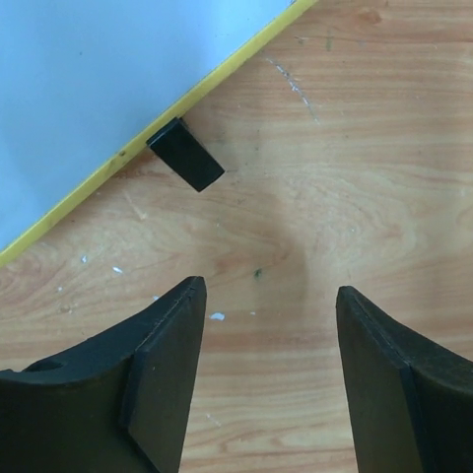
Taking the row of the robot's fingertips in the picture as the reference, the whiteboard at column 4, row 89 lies above it.
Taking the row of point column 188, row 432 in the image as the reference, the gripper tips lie above it.
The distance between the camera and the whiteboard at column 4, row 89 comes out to 10.8 cm.
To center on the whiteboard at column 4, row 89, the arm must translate left.
